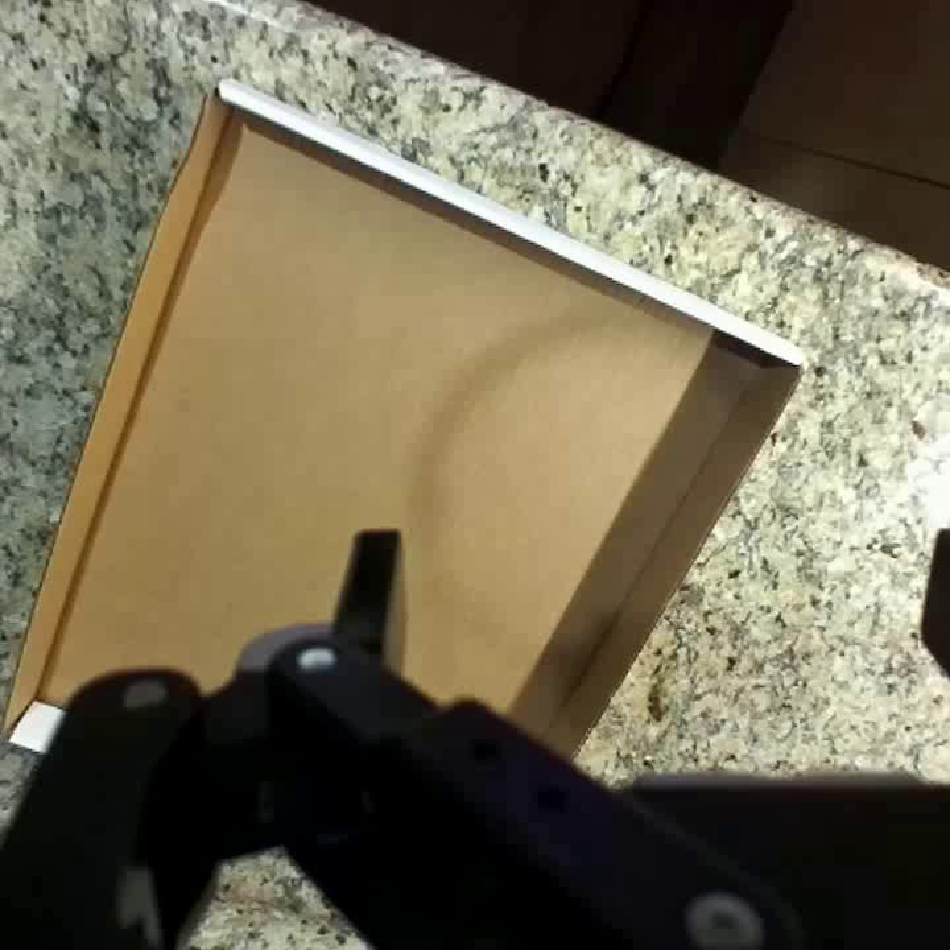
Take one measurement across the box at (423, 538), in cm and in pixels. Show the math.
True span ≈ 34.2 cm
Edges: (103, 395), (645, 638)
Apparent span = √((645 − 103)² + (638 − 395)²) = 594 px
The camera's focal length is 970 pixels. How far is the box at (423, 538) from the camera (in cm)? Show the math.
Depth = focal length × true span ÷ apparent span = 970 × 34.2 ÷ 594 = 55.8 cm
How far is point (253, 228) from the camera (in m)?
0.510
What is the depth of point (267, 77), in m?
0.481
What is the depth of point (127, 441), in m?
0.553
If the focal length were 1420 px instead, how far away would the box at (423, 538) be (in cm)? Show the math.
Depth = focal length × true span ÷ apparent span = 1420 × 34.2 ÷ 594 = 81.8 cm
